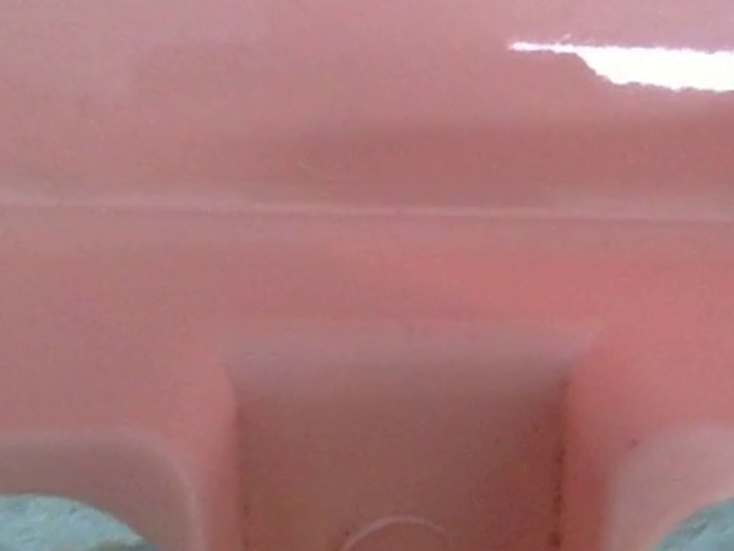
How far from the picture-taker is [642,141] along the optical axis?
0.073m

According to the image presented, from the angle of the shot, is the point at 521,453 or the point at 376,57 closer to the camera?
the point at 521,453

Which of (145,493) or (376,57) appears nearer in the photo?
(145,493)

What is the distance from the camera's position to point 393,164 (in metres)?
0.074

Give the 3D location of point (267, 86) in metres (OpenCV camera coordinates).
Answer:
(-0.009, -0.017, 0.073)

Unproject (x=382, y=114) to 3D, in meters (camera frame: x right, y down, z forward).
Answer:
(0.001, -0.014, 0.074)

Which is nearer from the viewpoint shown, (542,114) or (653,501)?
(653,501)

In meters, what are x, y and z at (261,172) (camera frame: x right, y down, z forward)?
(-0.009, -0.009, 0.074)

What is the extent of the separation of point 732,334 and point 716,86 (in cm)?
3.0

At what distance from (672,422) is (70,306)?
1.58 inches

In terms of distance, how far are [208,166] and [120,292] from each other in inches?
0.75

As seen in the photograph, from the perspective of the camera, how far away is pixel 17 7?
7.2cm

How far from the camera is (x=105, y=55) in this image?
0.073 meters

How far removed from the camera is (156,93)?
2.89 inches

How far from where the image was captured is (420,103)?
2.90 inches

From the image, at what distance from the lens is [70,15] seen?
0.072 meters

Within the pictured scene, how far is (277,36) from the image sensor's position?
0.238 ft

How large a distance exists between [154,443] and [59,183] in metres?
0.036

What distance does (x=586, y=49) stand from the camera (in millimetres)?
73

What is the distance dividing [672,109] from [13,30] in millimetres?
59

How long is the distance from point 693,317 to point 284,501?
0.099ft
